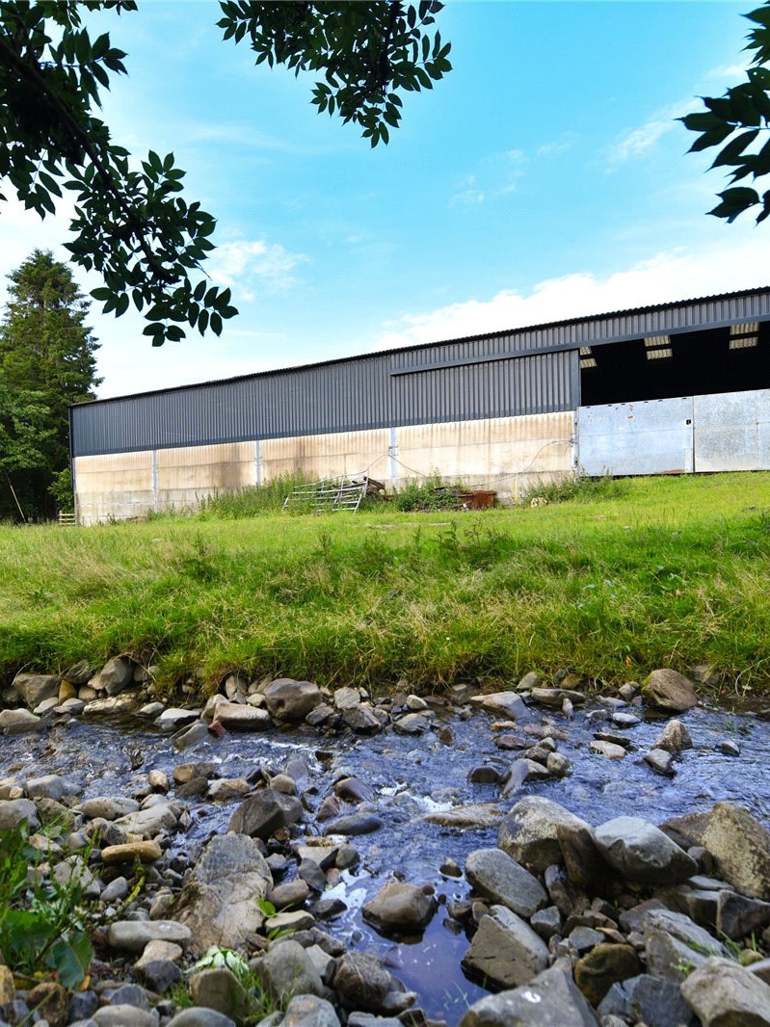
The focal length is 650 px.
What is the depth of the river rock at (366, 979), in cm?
194.6
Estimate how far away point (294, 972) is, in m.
1.949
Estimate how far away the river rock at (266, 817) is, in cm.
307.6
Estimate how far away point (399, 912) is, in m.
2.355
